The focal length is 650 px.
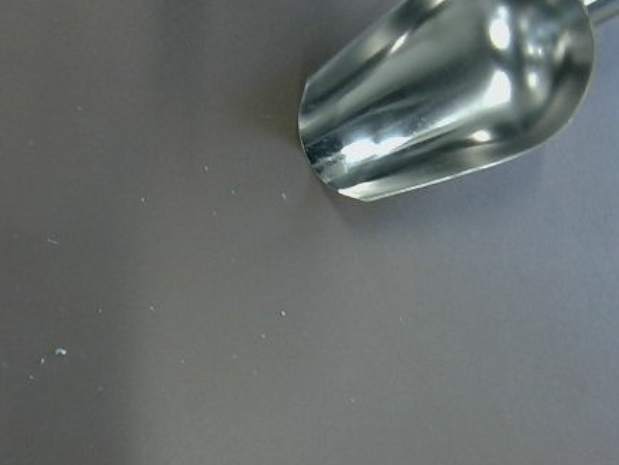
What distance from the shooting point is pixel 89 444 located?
1.103ft

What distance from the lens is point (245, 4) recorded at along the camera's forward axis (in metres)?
0.355

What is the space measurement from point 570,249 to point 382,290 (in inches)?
4.33

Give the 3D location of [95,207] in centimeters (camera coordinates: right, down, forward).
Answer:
(-11.3, -1.3, 34.0)

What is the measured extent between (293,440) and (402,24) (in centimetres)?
22.4

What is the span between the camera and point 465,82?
341 millimetres

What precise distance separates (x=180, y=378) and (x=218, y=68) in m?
0.167

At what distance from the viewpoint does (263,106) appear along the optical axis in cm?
35.5

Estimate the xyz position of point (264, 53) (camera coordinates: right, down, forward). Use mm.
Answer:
(-24, -96, 355)

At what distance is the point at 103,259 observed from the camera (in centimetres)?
34.0

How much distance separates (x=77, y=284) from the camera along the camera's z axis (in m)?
0.338

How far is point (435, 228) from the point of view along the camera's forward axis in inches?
14.40

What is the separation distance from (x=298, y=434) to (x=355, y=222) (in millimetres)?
120

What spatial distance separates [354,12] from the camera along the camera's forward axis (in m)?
0.363

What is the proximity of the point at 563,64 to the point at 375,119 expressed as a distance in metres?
0.096

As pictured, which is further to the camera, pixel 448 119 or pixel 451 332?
pixel 451 332

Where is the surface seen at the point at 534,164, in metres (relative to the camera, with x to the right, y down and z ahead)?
(0.125, -0.037, 0.375)

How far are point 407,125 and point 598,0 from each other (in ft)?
0.352

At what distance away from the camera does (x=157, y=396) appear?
342mm

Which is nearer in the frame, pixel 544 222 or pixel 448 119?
pixel 448 119
